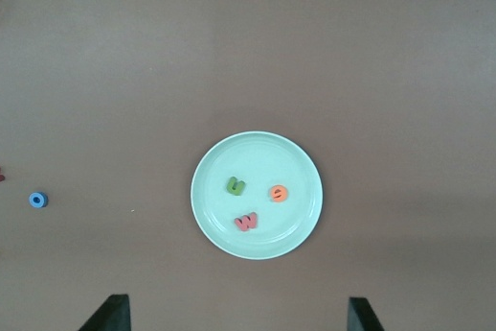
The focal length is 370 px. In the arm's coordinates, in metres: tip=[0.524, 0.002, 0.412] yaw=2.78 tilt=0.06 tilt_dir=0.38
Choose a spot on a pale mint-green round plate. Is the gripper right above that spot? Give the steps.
Pale mint-green round plate: at (262, 159)
Where the gripper would land: (268, 167)
Offset right in the picture ≈ -0.009 m
Offset up in the picture ≈ 0.013 m
Picture right, in the arm's axes = (cos(yaw), sin(yaw)) = (cos(2.78), sin(2.78)) = (-0.935, 0.354)
Picture up, in the arm's axes = (-sin(yaw), cos(yaw)) = (-0.354, -0.935)
Move = offset right * picture right + offset up * picture up = -0.009 * (-0.935, 0.354) + 0.013 * (-0.354, -0.935) = (0.004, -0.015) m
New position = tip + move = (0.524, 0.002) + (0.004, -0.015) = (0.528, -0.013) m
Length of the move = sqrt(0.004^2 + (-0.015)^2) = 0.016 m
Lined up (within 0.02 m)? 0.016 < 0.02, so yes
